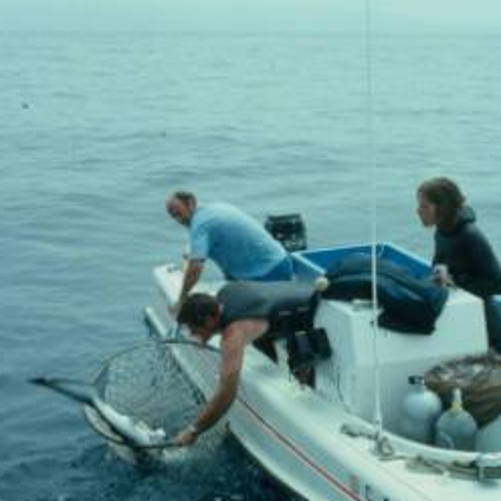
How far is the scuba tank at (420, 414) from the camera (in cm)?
554.3
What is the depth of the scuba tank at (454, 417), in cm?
539.5
